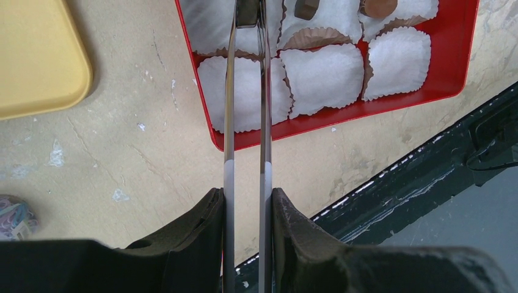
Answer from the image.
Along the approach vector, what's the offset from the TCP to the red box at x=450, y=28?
17.1 centimetres
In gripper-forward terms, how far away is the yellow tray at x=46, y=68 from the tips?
12.0 centimetres
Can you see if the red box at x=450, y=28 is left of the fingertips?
no
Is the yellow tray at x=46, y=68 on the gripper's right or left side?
left
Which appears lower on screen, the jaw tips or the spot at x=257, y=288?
the spot at x=257, y=288
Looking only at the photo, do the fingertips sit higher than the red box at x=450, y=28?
no
